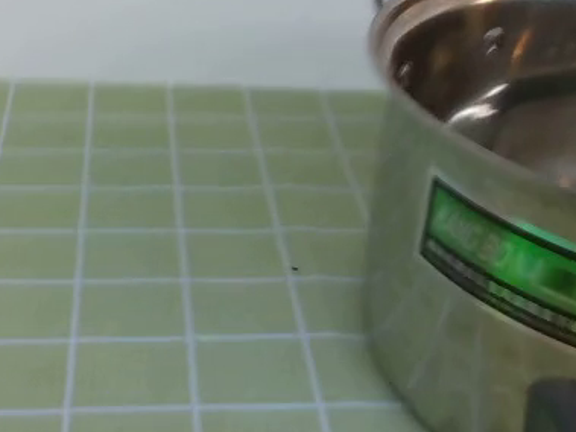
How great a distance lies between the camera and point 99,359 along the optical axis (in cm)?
39.7

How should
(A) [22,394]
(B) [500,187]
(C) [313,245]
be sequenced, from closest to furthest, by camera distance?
(B) [500,187]
(A) [22,394]
(C) [313,245]

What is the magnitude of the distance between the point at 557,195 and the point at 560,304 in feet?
0.134

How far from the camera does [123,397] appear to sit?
0.378 metres

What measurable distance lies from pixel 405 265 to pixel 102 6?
338 millimetres

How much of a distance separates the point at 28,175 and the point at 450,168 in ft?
0.989

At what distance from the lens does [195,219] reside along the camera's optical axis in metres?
0.504

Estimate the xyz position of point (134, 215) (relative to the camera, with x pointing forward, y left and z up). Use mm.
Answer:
(503, 85, 0)

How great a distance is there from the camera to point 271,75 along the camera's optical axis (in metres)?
0.647

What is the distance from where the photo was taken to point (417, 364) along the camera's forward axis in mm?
368

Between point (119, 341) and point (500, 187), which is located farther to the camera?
point (119, 341)

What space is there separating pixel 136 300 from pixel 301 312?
8.0 centimetres

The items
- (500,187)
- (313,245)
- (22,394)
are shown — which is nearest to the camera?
(500,187)

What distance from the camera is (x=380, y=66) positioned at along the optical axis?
349 mm

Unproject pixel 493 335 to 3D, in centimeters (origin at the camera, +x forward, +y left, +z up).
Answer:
(32.3, -7.1, -4.1)

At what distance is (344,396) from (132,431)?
9.1cm

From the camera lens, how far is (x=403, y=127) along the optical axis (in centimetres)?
33.4

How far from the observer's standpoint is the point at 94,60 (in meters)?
0.626

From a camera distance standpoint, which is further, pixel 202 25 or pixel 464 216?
pixel 202 25

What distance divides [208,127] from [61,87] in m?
0.116

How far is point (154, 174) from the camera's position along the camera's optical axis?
54.5 centimetres

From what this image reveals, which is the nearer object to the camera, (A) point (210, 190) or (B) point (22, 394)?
(B) point (22, 394)

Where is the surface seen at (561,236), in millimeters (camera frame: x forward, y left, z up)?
(286, -83, -6)
